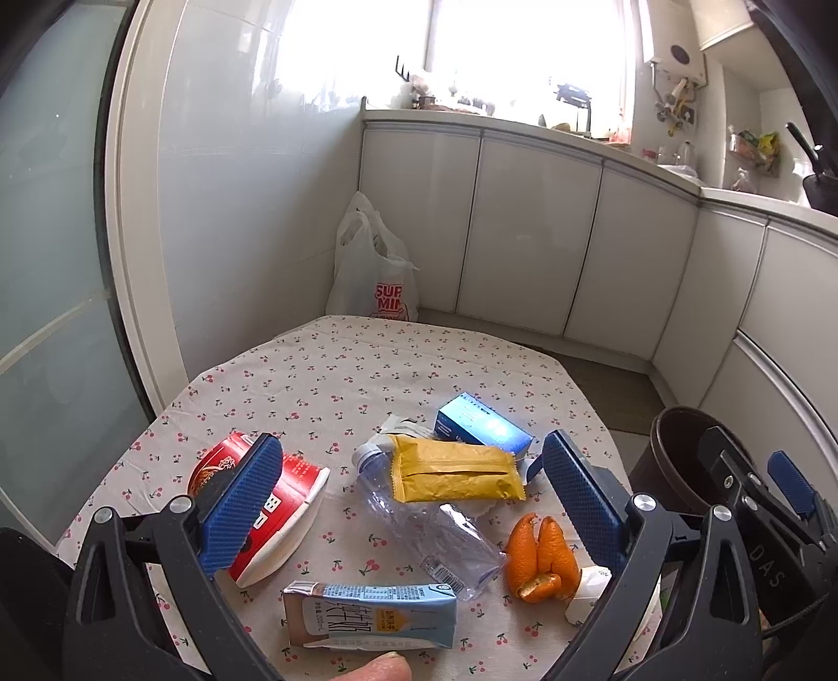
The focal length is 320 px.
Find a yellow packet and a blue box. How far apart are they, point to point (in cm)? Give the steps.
Yellow packet: at (456, 472), depth ≈ 27.4 cm
Blue box: at (482, 426), depth ≈ 35.4 cm
Difference in the image plane ≈ 4.5 cm
Depth difference = 35.4 - 27.4 = 8.0 cm
Total distance = sqrt(difference in the image plane^2 + depth difference^2) = sqrt(4.5^2 + 8.0^2) = 9.2 cm
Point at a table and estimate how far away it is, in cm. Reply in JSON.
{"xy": [377, 355], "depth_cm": 54.2}
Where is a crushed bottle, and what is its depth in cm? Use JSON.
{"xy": [435, 528], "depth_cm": 23.7}
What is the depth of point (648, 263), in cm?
88.1
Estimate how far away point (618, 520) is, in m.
0.060
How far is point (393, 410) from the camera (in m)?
0.428
